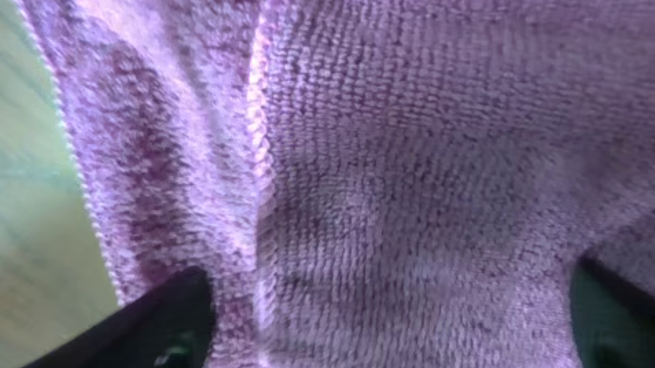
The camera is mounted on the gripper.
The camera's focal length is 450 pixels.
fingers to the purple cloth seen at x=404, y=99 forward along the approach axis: 0.006 metres
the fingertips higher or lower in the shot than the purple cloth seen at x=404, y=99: lower
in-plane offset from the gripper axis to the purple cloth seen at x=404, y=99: 0.005 metres to the right, 0.043 metres up
